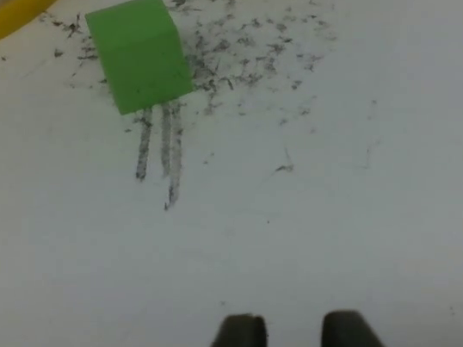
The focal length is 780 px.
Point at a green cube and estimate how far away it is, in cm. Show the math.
Pixel: (132, 27)
Edge pixels: (124, 2), (158, 104)
Apparent size = √((158 - 124)² + (104 - 2)²) = 108 px
Physical size ≈ 4.7 cm
Distance from the camera = focal length · physical size / apparent size = 780 · 4.7 / 108 = 33.9 cm
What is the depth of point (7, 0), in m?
0.407
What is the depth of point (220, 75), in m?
0.365
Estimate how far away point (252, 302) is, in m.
0.269
